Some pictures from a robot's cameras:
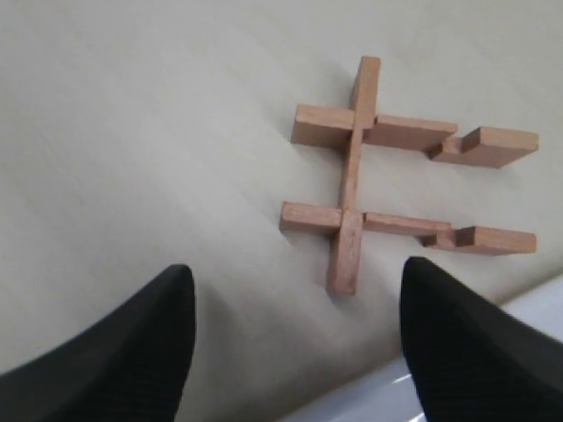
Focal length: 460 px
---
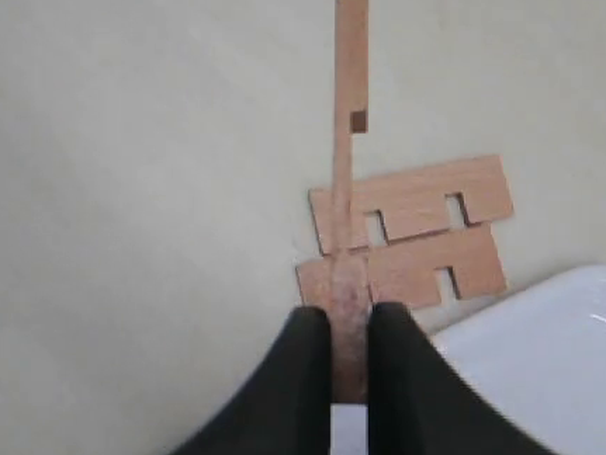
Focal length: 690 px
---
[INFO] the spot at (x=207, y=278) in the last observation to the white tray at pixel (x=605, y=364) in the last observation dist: 15cm
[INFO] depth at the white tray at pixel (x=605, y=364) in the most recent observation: 25cm
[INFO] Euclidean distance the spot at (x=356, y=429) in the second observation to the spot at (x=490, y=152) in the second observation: 11cm
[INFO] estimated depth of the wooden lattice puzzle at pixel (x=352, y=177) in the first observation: 14cm
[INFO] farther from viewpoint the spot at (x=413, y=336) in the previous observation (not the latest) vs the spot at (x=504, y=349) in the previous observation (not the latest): the spot at (x=413, y=336) in the previous observation (not the latest)
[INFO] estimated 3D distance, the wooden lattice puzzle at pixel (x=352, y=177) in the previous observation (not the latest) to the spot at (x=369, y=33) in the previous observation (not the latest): 6cm
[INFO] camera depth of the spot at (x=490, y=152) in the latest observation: 26cm
